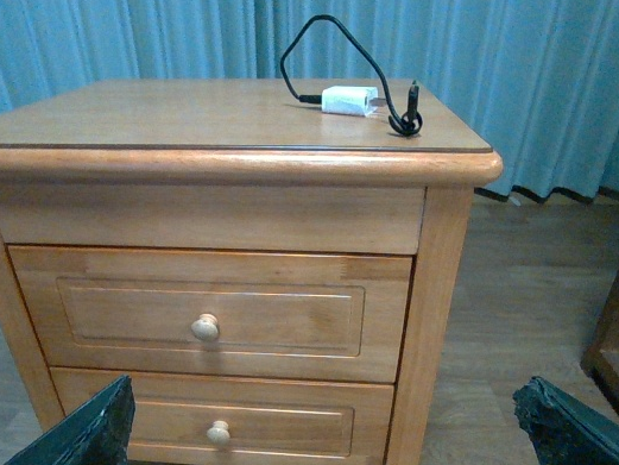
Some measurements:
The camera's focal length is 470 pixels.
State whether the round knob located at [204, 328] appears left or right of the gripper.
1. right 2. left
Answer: 2. left
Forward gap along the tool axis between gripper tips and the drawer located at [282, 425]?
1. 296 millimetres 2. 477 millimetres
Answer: 1. 296 millimetres
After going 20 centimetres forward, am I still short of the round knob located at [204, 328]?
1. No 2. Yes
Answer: 2. Yes
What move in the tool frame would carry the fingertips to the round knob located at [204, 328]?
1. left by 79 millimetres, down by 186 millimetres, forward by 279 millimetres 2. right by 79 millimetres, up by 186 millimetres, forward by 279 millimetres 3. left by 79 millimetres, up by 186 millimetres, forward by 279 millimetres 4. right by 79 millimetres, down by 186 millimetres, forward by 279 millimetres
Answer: 1. left by 79 millimetres, down by 186 millimetres, forward by 279 millimetres
